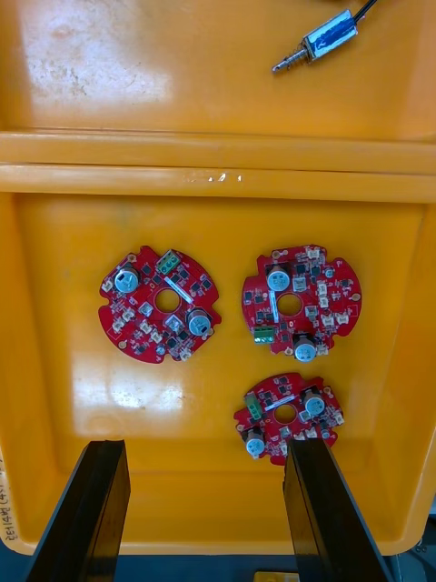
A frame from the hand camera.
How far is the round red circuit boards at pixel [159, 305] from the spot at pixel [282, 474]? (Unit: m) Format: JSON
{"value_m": 0.22}
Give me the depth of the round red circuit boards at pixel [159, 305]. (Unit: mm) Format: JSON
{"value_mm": 281}
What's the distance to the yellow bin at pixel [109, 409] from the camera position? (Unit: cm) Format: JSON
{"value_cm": 32}
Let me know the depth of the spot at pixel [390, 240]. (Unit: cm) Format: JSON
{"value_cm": 27}
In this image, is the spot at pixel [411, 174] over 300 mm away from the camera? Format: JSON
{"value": false}
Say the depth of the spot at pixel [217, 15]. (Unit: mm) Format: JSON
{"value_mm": 221}
